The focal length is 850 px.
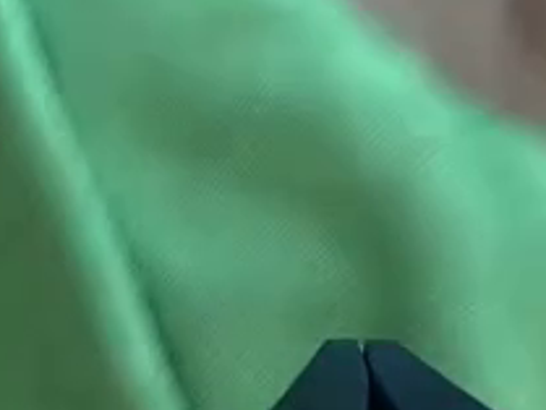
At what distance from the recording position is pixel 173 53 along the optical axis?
0.222m

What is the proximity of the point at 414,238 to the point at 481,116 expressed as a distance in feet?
0.163

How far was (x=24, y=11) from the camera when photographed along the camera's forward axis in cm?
23.0

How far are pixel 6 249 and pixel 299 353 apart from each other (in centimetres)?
8.3

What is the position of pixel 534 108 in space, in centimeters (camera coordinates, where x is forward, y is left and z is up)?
(24.6, -7.6, 2.8)

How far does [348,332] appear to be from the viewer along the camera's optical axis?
0.204m

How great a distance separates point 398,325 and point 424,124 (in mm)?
53

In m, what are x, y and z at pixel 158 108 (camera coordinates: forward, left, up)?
(0.220, 0.029, 0.025)

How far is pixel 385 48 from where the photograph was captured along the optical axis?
9.21 inches

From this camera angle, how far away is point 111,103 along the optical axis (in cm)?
22.2

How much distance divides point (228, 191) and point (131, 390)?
0.055m

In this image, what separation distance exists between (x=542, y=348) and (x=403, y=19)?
10.7cm

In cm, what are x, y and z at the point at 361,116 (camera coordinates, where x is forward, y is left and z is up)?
(21.2, -2.2, 2.2)

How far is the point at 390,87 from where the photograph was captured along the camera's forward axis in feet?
0.721

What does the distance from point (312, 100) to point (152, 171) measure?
44 mm

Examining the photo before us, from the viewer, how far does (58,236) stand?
215 mm

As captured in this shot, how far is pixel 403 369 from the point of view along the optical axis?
0.307 ft

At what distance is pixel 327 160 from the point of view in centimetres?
21.0
